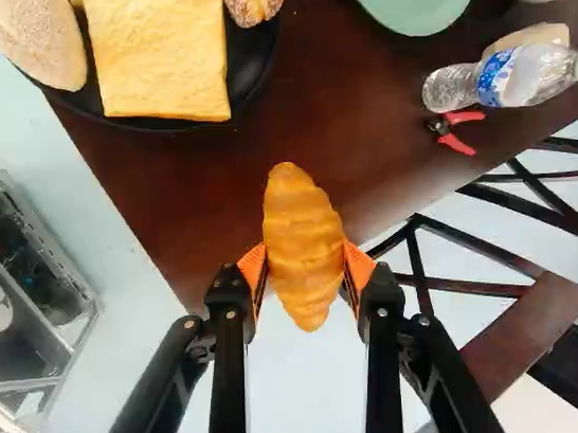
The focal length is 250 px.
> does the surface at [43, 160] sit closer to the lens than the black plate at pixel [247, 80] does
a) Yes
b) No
b)
